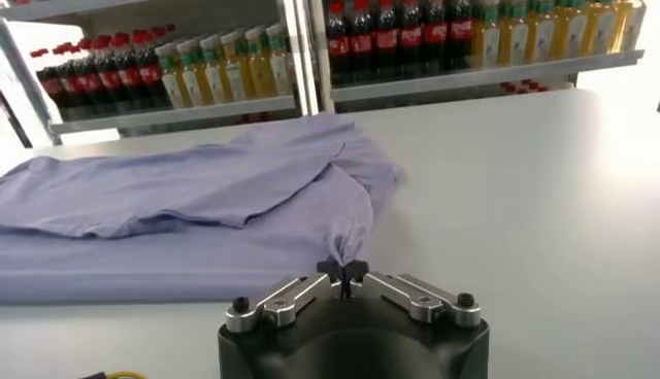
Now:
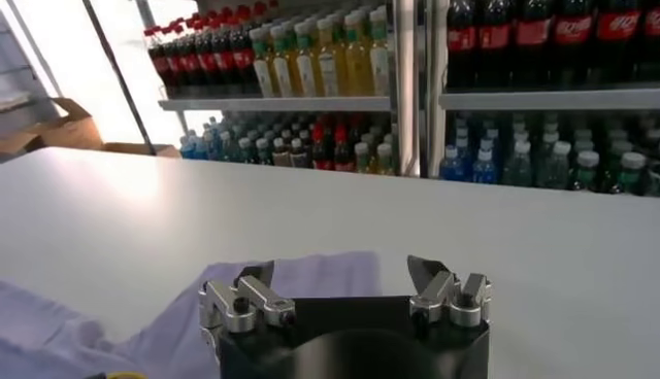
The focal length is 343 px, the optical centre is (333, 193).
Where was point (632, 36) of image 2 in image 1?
[445, 40]
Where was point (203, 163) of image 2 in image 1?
[157, 135]
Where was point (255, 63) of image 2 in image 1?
[163, 77]
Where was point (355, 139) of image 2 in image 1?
hidden
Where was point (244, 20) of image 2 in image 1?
[146, 40]
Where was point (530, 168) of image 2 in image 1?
hidden
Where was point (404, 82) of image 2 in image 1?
[303, 79]
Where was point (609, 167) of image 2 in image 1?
hidden
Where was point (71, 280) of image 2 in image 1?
[87, 201]
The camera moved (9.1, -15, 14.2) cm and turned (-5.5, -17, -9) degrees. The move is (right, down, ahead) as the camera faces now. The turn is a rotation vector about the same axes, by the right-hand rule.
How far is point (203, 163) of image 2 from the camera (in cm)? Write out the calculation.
Same point in image 1: (157, 135)
Lens distortion: small
Corrected for the turn = (157, 135) rotated by (5.5, 17, 9) degrees = (281, 90)
Disparity in x = 281 - 203 = 78 px
Pixels from centre = 281 - 333 = -52 px
Depth = (focal length * move right - pixels from centre * move ahead) / disparity = (343 * 9.1 - (-52) * 14.2) / 78 = (3121.3 - (-738.4)) / 78 = 3859.7 / 78 = 49.5 cm
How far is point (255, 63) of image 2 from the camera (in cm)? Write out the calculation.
Same point in image 1: (163, 77)
Lens distortion: small
Corrected for the turn = (163, 77) rotated by (5.5, 17, 9) degrees = (293, 34)
Disparity in x = 293 - 255 = 38 px
Pixels from centre = 293 - 333 = -40 px
Depth = (focal length * move right - pixels from centre * move ahead) / disparity = (343 * 9.1 - (-40) * 14.2) / 38 = (3121.3 - (-568)) / 38 = 3689.3 / 38 = 97.1 cm
